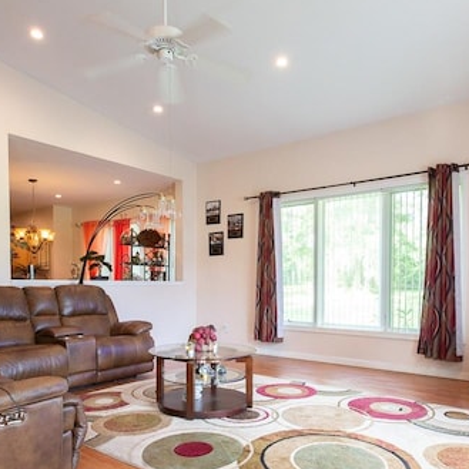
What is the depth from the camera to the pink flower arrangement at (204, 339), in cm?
343.9
